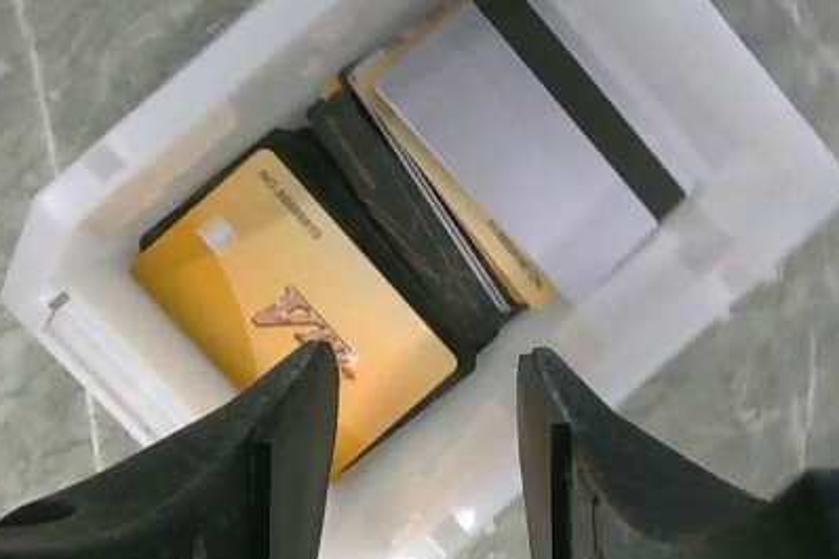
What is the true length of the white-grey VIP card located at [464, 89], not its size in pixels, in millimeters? 86 mm
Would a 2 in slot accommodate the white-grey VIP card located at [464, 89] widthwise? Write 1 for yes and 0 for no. 1
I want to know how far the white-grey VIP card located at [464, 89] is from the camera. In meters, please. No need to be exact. 0.24 m
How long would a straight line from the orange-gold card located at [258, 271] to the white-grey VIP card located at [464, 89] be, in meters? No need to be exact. 0.08 m
